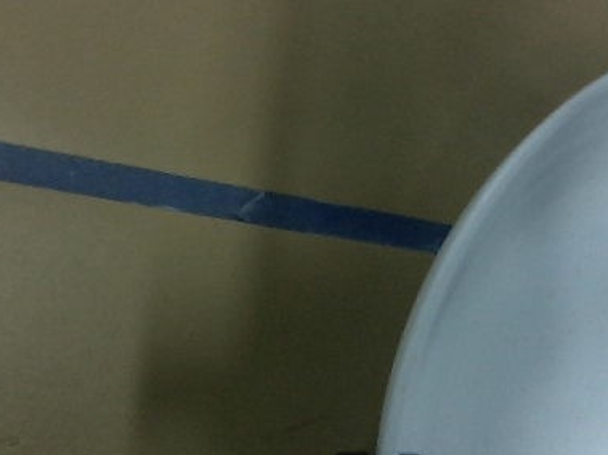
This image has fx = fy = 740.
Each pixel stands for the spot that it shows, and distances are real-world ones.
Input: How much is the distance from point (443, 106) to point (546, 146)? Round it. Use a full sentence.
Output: Point (546, 146) lies at a distance from point (443, 106) of about 0.05 m.
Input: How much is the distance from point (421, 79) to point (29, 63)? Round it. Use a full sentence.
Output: Point (29, 63) lies at a distance from point (421, 79) of about 0.11 m.
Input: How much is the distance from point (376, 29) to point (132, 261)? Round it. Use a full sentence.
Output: Point (132, 261) lies at a distance from point (376, 29) of about 0.10 m.
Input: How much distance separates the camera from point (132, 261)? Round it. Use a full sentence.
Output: The image puts point (132, 261) at a depth of 0.20 m.
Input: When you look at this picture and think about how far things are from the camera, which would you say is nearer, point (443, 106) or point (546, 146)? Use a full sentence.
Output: Between point (443, 106) and point (546, 146), the one closer to the camera is point (546, 146).
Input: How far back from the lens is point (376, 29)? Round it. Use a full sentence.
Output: Point (376, 29) lies at roughly 0.21 m from the camera.
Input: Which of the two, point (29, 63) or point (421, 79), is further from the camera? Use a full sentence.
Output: Of point (29, 63) and point (421, 79), the one sitting further away is point (421, 79).
